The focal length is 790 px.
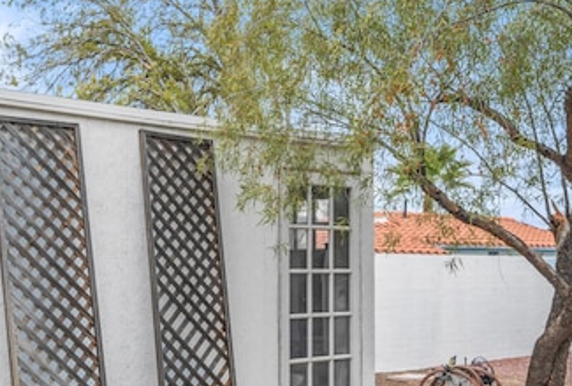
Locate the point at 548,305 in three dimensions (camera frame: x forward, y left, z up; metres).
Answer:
(15.12, -4.93, -2.14)

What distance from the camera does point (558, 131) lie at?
6.09 m

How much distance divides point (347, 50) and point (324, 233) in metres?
1.94

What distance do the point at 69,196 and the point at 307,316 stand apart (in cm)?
221

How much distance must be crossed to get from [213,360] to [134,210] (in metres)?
1.22

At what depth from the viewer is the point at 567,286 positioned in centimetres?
554

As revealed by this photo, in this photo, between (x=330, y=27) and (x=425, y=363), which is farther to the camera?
(x=425, y=363)

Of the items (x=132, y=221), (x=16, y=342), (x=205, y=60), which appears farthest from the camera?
(x=205, y=60)

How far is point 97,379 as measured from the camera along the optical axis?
4.91 m

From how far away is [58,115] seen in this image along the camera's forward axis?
16.8 feet

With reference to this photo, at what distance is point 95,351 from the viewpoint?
4953mm

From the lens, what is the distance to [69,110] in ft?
16.9

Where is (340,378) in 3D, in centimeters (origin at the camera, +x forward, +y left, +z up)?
(650, -45, -154)

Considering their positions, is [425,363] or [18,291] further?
[425,363]

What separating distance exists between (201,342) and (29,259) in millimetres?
1400

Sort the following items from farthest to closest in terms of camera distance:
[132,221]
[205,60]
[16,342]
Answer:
1. [205,60]
2. [132,221]
3. [16,342]

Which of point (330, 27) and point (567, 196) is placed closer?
point (330, 27)

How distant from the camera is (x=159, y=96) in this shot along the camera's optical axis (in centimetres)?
1130

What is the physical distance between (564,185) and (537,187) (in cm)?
19

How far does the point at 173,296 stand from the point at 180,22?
23.9ft

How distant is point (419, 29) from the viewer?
4757 mm

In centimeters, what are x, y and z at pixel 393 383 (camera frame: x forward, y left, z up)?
(1104, -150, -267)

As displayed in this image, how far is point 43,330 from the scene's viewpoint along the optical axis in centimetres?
474
